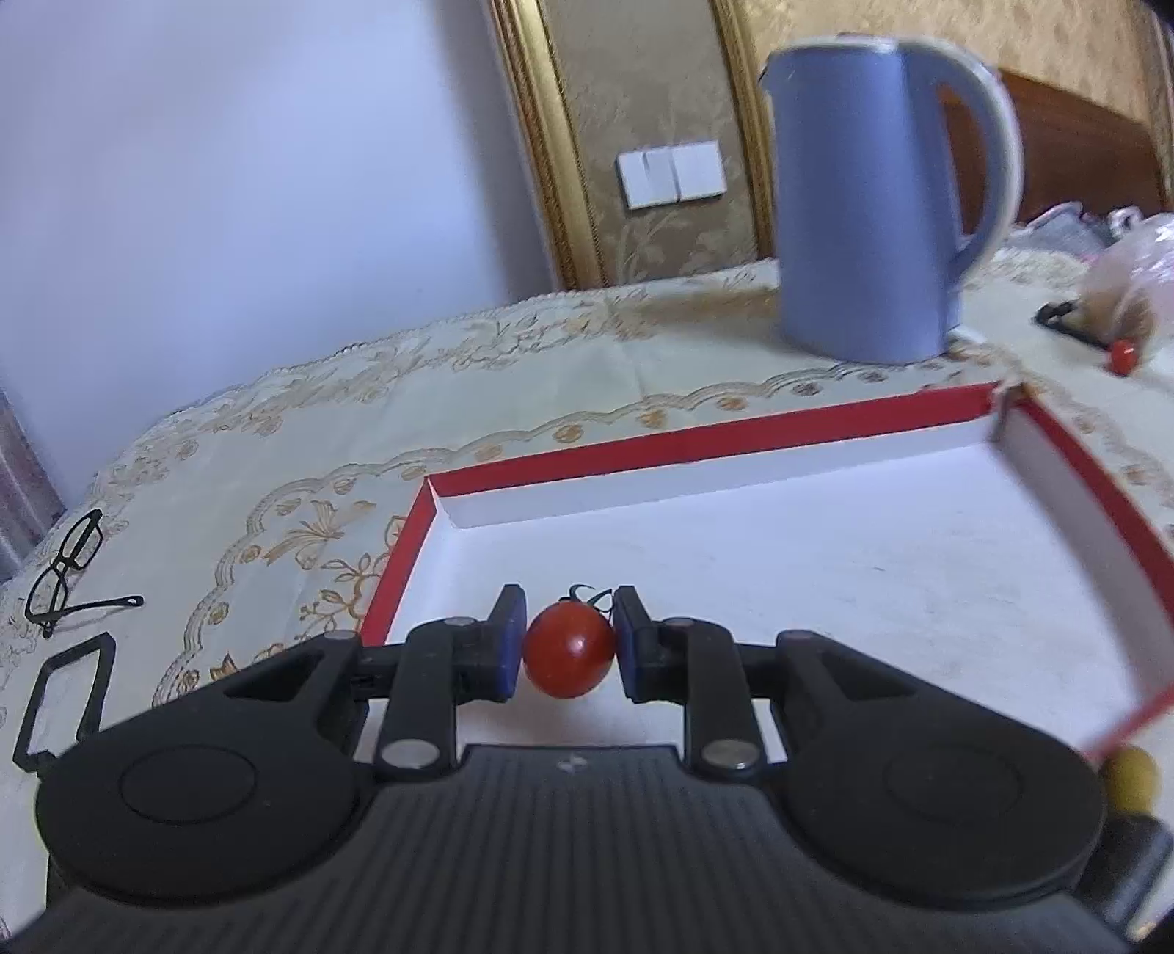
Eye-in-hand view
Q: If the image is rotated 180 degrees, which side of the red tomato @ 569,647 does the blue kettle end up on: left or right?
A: Left
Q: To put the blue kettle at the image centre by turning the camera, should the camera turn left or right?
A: Right
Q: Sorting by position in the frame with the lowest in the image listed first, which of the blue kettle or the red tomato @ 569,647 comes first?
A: The red tomato
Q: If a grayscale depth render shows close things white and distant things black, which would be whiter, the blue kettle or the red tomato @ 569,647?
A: The red tomato
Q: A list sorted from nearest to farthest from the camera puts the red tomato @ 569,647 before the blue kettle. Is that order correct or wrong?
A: Correct
